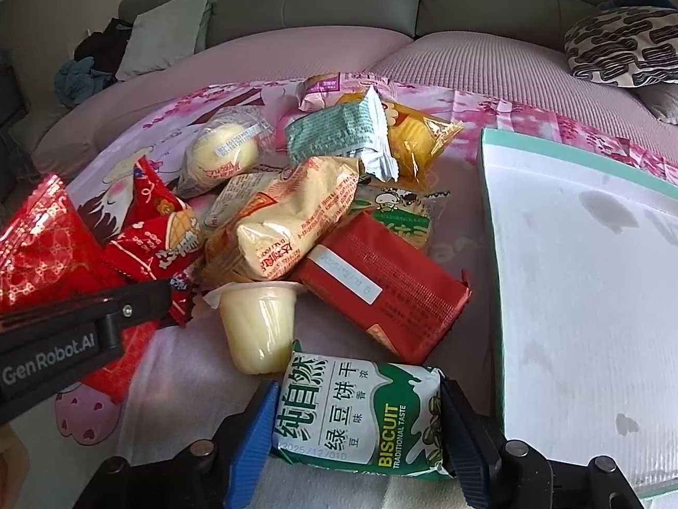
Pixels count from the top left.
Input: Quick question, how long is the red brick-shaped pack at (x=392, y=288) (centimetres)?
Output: 6.6 centimeters
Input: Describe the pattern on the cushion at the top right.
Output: Dark blotchy shapes on a pale background.
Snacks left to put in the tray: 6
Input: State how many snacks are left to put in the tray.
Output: 6 snacks
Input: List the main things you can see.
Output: A pile of wrapped snacks, a cup of pale yellow jelly or pudding, a white tray with a teal rim, a patterned cloth, a sofa with cushions and a black gripper.
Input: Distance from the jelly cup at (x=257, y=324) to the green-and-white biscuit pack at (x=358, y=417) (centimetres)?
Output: 5.8 centimeters
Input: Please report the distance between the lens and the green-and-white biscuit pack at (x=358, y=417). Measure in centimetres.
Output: 10.5 centimeters
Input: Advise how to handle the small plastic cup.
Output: Grip its sides gently without squeezing.
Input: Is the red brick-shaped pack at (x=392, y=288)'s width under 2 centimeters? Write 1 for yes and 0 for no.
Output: 0
